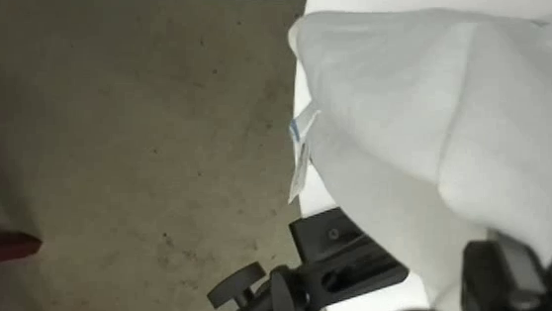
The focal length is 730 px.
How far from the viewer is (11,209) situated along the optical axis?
1.606m

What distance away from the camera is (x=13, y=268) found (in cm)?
162.2

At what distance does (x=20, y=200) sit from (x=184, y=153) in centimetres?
38.2

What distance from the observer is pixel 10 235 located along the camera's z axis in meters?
1.585

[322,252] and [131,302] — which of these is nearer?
[322,252]

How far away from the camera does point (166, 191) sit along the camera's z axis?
4.883 ft

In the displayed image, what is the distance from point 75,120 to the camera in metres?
1.538

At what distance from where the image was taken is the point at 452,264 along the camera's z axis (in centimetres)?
17.5

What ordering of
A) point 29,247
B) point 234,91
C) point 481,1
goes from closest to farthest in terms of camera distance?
point 481,1, point 234,91, point 29,247

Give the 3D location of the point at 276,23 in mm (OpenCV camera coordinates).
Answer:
(4, -246, 1383)

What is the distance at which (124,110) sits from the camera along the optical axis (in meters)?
1.501

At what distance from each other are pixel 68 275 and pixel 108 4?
22.05 inches

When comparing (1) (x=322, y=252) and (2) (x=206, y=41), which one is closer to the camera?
(1) (x=322, y=252)

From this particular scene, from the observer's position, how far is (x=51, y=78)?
1547mm

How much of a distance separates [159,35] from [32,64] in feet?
0.929

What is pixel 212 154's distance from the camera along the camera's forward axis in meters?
1.449

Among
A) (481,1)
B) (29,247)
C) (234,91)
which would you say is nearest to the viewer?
(481,1)

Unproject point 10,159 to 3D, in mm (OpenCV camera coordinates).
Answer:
(-536, 12, 1594)

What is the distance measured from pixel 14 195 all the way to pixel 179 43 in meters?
0.486

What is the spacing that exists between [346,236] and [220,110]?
0.869 m

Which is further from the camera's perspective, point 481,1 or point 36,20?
point 36,20

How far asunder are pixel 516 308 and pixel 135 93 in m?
1.413

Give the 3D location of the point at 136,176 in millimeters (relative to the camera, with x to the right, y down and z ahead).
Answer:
(-273, 44, 1506)
